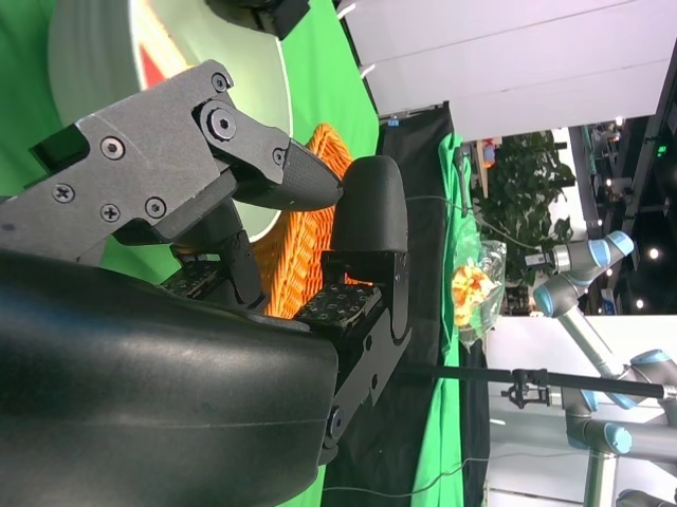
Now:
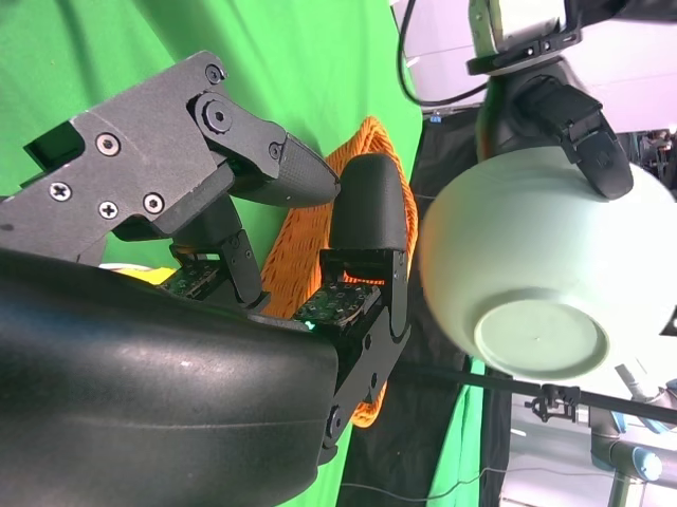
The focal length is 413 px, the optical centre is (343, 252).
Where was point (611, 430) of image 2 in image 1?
[584, 410]
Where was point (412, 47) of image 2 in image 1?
[366, 55]
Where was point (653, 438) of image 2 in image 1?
[622, 414]
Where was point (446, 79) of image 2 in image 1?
[404, 84]
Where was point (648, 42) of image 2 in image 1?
[587, 41]
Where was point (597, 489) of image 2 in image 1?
[574, 468]
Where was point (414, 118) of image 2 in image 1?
[370, 123]
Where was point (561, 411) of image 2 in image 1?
[535, 396]
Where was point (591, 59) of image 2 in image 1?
[538, 56]
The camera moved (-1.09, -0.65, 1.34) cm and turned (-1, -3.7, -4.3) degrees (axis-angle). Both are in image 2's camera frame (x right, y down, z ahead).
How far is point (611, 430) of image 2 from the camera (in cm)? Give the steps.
Same point in image 1: (584, 410)
Lens distortion: small
Corrected for the turn = (584, 410) rotated by (1, 3.7, 4.3) degrees = (606, 427)
Parallax in x = 606 − 611 = -5 px, too small to triangulate
Depth by eye ≈ 124.9 cm
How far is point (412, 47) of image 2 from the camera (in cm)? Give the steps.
Same point in image 1: (366, 55)
Lens distortion: small
Corrected for the turn = (366, 55) rotated by (1, 3.7, 4.3) degrees = (408, 48)
Parallax in x = 408 − 412 = -4 px, too small to triangulate
Depth by eye ≈ 246.7 cm
